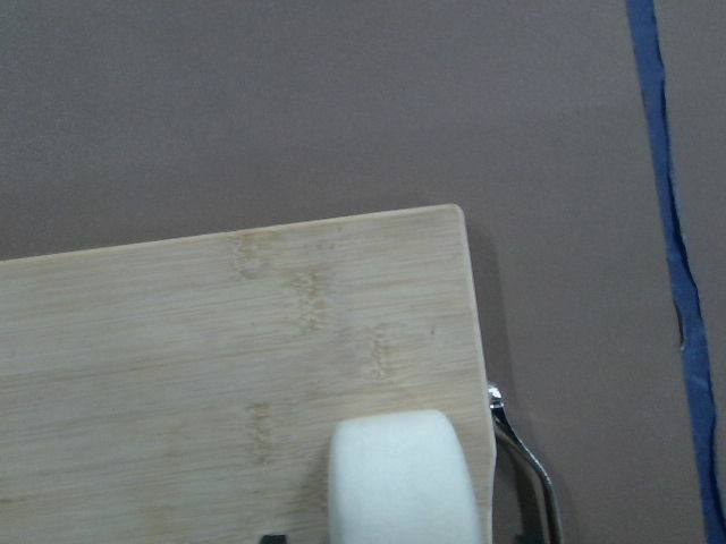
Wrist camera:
Now find how far pixel (x=324, y=396) is from pixel (x=1, y=440).
a) 0.052 metres
b) 0.098 metres
Answer: b
Is pixel (x=337, y=499) nearer to the point the photo was taken from than pixel (x=242, y=256)?
a) Yes
b) No
Answer: a
Does pixel (x=667, y=105) lie farther from the camera than pixel (x=324, y=396)?
a) No
b) Yes
Answer: b
Give me the depth of pixel (x=1, y=440).
a) 0.295 metres
b) 0.157 metres
c) 0.554 metres
d) 1.042 metres
Answer: b
How long would a straight line from pixel (x=242, y=256) to pixel (x=337, y=499) be?
a) 0.047 metres
b) 0.074 metres
Answer: b
Along the viewing direction, how far away is pixel (x=87, y=357)?
a) 0.075 metres
b) 0.335 metres
c) 0.158 metres
Answer: c
From this vantage point, how far off is pixel (x=627, y=374)?
a) 0.179 metres
b) 0.041 metres
c) 0.086 metres
d) 0.019 metres
Answer: a
Can you estimate how far pixel (x=667, y=105) is from pixel (x=627, y=374)?
a) 0.204 metres
b) 0.043 metres
c) 0.094 metres
Answer: c
